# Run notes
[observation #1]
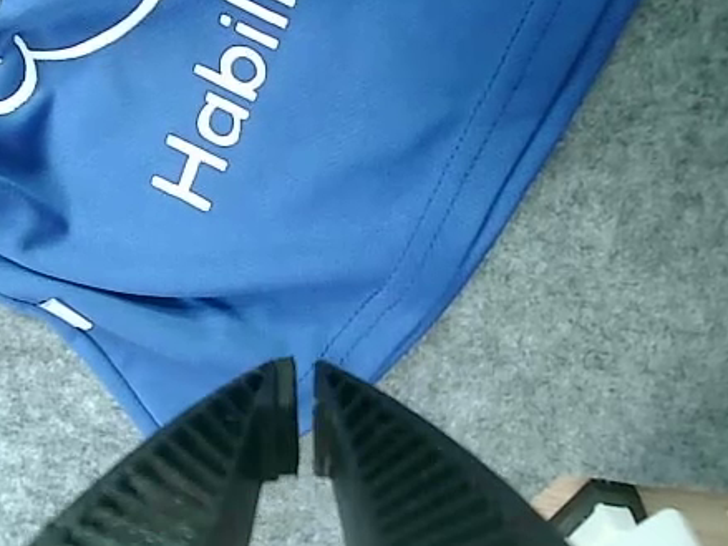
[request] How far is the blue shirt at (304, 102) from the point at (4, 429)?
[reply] 15.2 centimeters
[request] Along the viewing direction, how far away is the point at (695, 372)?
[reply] 22.3 centimeters
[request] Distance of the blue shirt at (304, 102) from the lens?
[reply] 21.2 centimeters
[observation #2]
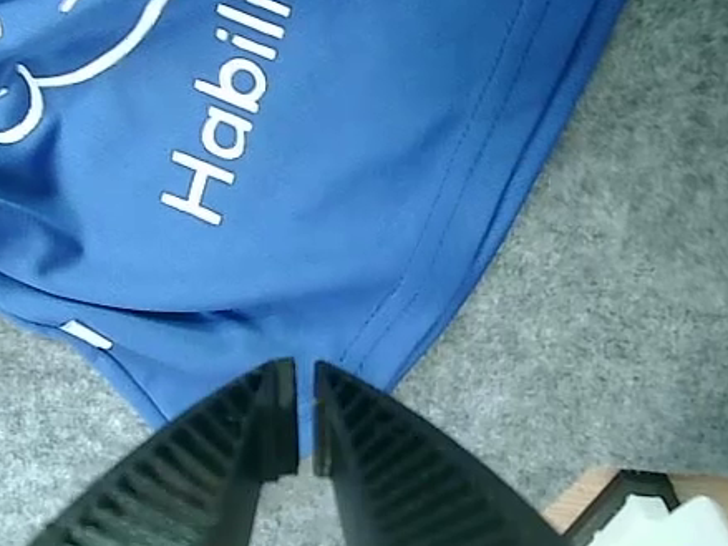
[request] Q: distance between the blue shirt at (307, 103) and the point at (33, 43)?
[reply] 8.1 centimeters
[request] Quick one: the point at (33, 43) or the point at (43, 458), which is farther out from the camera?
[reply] the point at (43, 458)
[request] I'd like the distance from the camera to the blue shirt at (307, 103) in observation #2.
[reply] 21.3 centimeters
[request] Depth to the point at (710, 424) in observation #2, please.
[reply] 22.3 centimeters
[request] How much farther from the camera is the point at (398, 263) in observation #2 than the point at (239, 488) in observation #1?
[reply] 11.7 centimeters
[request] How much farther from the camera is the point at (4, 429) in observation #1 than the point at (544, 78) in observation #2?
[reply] 5.1 centimeters
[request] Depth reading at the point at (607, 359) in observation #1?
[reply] 22.4 centimeters
